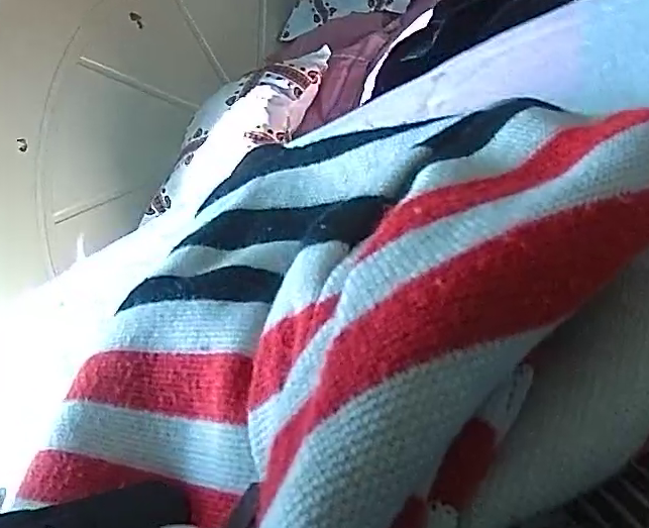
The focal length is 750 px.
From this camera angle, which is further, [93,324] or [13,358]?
[13,358]

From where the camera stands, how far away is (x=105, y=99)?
1556 millimetres

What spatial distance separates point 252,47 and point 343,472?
1868 mm

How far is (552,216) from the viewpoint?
4.23 inches

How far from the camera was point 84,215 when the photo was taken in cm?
146.7

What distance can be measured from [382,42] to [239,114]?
36.0 cm

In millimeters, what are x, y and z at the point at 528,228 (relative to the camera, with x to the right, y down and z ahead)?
(29, -5, 106)

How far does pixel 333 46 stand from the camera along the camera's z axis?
1527 mm

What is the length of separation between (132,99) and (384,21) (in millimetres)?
575

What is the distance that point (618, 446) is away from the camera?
106 millimetres

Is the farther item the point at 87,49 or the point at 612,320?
the point at 87,49

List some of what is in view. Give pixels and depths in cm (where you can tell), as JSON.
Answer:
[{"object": "round headboard", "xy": [126, 54], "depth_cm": 161.8}, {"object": "dark garment", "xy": [491, 18]}]

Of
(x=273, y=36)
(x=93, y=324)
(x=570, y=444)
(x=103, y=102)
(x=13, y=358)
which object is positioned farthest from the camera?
(x=273, y=36)

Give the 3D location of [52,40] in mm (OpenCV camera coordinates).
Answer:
(-585, -485, 1502)

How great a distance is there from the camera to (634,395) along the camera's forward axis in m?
0.108

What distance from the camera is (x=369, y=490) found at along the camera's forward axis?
0.302ft

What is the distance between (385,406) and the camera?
0.096m

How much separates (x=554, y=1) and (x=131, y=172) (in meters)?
0.956
